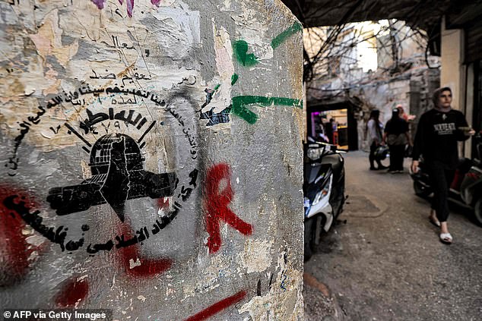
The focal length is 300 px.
the parked motorcycle @ column 321, row 191 depth (from camera): 2.61 m
